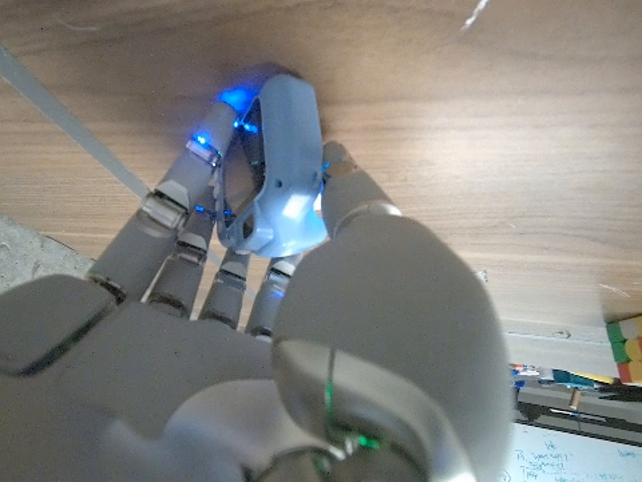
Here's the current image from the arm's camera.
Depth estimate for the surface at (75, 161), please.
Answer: 7.3 in
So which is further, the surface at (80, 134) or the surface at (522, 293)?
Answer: the surface at (522, 293)
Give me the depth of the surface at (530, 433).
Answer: 73.4 in
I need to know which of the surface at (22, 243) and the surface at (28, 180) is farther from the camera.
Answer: the surface at (22, 243)
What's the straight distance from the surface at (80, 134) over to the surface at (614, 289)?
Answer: 16.5 in
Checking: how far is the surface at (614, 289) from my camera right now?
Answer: 11.4 in
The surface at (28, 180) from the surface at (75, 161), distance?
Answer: 3.0 in
